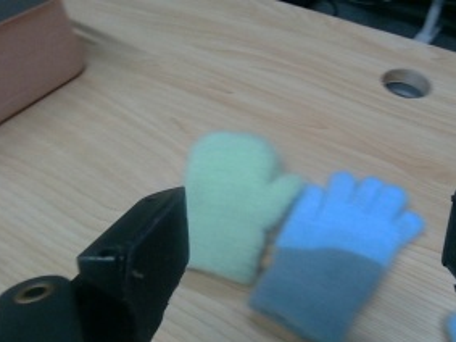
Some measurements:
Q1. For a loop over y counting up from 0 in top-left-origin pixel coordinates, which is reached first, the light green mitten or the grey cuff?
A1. The light green mitten

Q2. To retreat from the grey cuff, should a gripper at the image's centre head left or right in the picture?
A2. Left

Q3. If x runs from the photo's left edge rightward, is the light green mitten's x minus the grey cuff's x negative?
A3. Yes

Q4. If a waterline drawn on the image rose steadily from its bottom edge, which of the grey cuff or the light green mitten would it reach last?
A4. The light green mitten

